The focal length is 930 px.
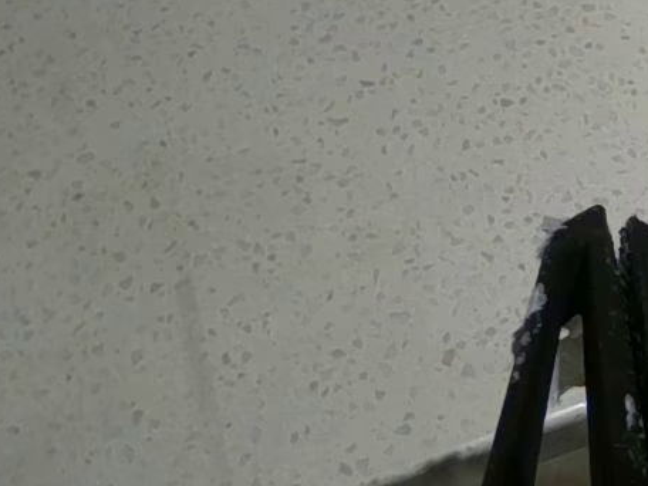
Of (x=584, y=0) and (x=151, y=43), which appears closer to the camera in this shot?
(x=584, y=0)

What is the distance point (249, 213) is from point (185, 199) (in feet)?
0.070

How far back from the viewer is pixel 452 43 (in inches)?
12.28

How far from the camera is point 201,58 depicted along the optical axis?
330 millimetres

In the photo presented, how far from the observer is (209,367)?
27.8 cm

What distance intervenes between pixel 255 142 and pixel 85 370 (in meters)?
0.086

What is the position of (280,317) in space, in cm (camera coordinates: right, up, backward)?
(-1.2, -2.2, -28.1)

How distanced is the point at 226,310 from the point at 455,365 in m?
0.070

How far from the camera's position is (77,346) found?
291 mm

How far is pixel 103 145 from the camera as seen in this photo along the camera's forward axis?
0.322m

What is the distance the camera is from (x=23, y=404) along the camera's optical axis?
286 mm

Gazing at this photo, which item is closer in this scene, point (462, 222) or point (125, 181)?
point (462, 222)

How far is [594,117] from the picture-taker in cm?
28.8

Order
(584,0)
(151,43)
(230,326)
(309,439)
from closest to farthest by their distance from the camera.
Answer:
(309,439)
(230,326)
(584,0)
(151,43)

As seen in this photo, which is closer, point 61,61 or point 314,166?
point 314,166

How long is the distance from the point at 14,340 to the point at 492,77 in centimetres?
16.5

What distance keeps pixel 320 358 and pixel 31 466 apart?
0.273 feet

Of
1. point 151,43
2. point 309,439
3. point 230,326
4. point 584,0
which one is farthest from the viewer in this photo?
point 151,43

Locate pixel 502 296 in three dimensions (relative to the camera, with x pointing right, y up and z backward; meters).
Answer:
(0.052, -0.015, -0.267)

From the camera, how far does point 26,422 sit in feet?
0.928

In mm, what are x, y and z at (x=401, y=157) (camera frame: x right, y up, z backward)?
(25, 27, -296)

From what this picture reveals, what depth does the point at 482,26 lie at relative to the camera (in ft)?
1.028

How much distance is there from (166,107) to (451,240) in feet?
0.351
